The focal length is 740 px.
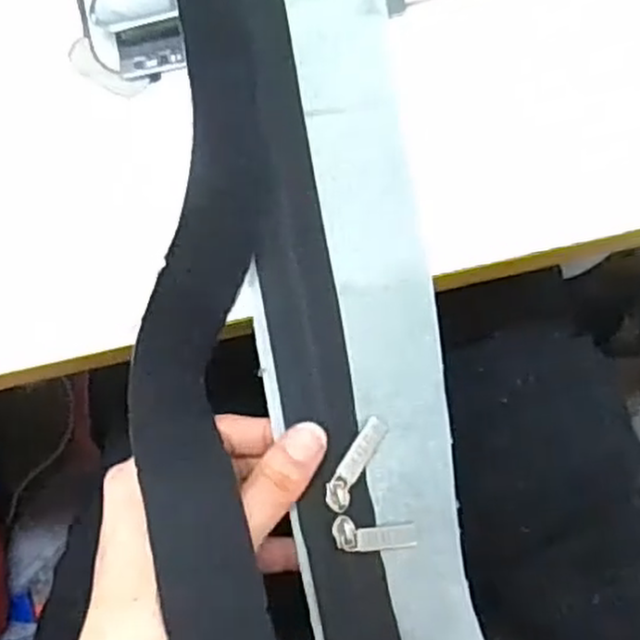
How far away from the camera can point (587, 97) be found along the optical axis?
1.119 feet

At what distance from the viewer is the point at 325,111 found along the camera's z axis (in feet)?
1.085

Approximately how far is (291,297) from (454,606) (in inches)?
5.81

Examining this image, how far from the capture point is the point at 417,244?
32.4cm

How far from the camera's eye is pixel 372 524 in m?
0.309

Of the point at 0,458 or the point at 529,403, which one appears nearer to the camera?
the point at 529,403

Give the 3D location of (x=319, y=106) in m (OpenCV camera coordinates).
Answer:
(-0.001, -0.093, 0.331)

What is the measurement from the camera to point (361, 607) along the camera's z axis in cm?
29.7

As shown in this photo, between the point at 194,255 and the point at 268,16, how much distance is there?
0.118 metres

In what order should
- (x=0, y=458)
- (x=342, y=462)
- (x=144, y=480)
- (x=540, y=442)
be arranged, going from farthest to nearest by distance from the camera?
(x=0, y=458)
(x=540, y=442)
(x=342, y=462)
(x=144, y=480)

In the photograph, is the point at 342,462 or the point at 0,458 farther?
the point at 0,458

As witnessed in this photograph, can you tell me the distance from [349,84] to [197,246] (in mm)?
105

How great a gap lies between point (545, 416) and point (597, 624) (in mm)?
119

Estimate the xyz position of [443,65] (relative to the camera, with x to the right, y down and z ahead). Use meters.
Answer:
(0.053, -0.112, 0.340)

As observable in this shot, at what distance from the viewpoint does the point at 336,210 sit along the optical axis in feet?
1.063

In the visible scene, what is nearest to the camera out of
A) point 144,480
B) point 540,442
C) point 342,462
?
point 144,480

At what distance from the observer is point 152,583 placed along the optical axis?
0.828 ft

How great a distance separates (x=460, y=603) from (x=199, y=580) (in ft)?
0.404

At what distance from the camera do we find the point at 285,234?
12.42 inches

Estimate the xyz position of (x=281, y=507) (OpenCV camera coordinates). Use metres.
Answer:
(-0.015, 0.073, 0.287)

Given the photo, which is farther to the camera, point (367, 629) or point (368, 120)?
point (368, 120)

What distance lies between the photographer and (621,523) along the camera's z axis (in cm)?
45.3

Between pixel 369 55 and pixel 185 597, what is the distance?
23.9 centimetres
